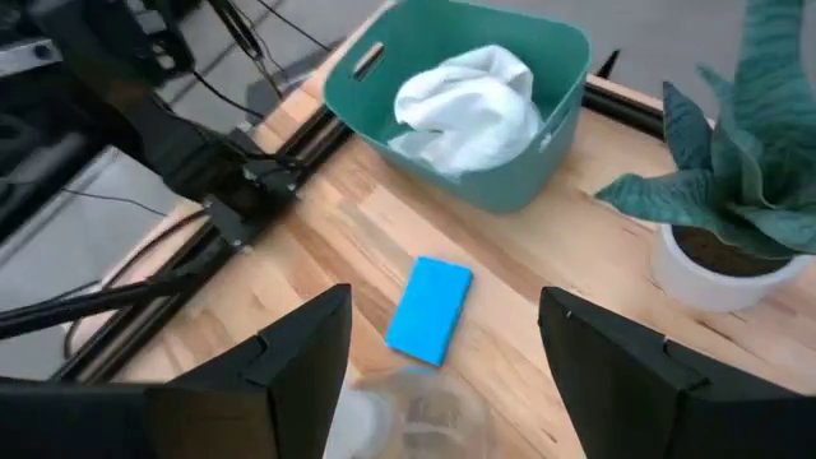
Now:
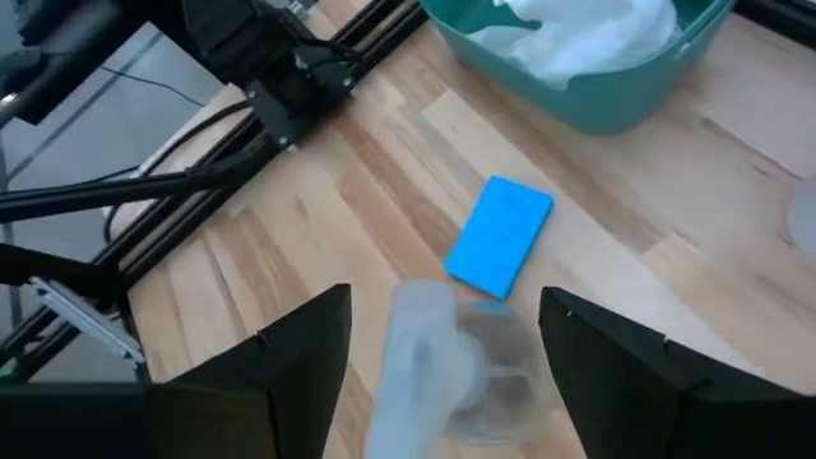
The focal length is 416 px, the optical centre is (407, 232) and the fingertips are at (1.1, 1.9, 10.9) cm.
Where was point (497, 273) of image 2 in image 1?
[431, 341]
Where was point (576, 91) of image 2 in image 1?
[473, 182]
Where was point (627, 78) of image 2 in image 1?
[503, 171]
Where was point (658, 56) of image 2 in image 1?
[525, 151]
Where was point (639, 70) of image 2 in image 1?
[513, 163]
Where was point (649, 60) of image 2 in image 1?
[519, 154]
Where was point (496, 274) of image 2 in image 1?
[430, 342]
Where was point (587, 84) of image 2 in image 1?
[474, 178]
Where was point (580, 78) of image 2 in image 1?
[468, 175]
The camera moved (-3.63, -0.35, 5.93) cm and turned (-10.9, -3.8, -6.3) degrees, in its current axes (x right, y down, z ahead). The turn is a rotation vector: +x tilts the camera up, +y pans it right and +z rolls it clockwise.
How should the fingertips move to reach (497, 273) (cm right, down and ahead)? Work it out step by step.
Match in image 1: (431, 341)
Lens distortion: small
With the camera's turn undone = (431, 341) rotated by (10.9, 3.8, 6.3) degrees = (450, 263)
Shift in x = 450 - 497 = -47 px
Pixels from centre = 450 - 407 = 43 px
Depth = (focal length * move right - pixels from centre * move ahead) / shift = (416 * (-3.63) - 43 * 5.93) / (-47) = (-1510.08 - 254.99) / (-47) = -1765.07 / (-47) = 37.6 cm
Right of the camera = (x - centre x) * depth / focal length = (497 - 407) * 37.6 / 416 = 8.1 cm
Down from the camera = (y - centre y) * depth / focal length = (273 - 232) * 37.6 / 416 = 3.7 cm
Offset = (right, down, depth) - fingertips = (8.1, 3.7, 37.6) - (1.1, 1.9, 10.9) = (7.0, 1.8, 26.7) cm
Between the fingers? no
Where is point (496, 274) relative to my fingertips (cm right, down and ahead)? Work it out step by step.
Match in image 1: (430, 342)
Lens distortion: small
With the camera's turn undone = (430, 342) rotated by (10.9, 3.8, 6.3) degrees = (449, 264)
Shift in x = 449 - 496 = -47 px
Pixels from centre = 449 - 407 = 42 px
Depth = (focal length * move right - pixels from centre * move ahead) / shift = (416 * (-3.63) - 42 * 5.93) / (-47) = (-1510.08 - 249.06) / (-47) = -1759.14 / (-47) = 37.4 cm
Right of the camera = (x - centre x) * depth / focal length = (496 - 407) * 37.4 / 416 = 8.0 cm
Down from the camera = (y - centre y) * depth / focal length = (274 - 232) * 37.4 / 416 = 3.8 cm
Offset = (right, down, depth) - fingertips = (8.0, 3.8, 37.4) - (1.1, 1.9, 10.9) = (6.9, 1.9, 26.5) cm
Between the fingers? no
